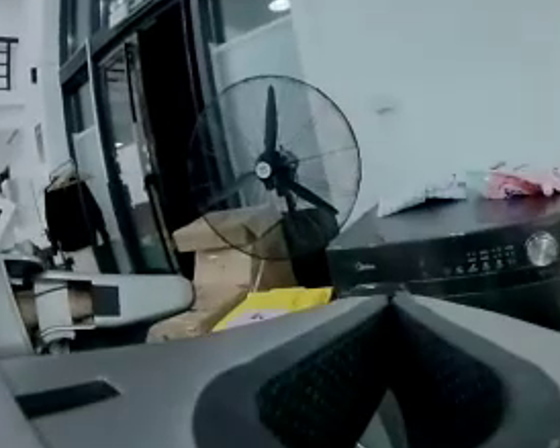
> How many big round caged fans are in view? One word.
One
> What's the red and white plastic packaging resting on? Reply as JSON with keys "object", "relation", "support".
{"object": "red and white plastic packaging", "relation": "on", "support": "dark washing machine"}
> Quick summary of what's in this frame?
An indoor room with a large black fan, cardboard boxes, a dark washing machine by a pale wall, and gripper parts in the foreground.
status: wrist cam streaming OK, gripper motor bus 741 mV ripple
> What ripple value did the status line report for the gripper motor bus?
741 mV
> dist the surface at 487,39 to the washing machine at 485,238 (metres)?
~0.94 m
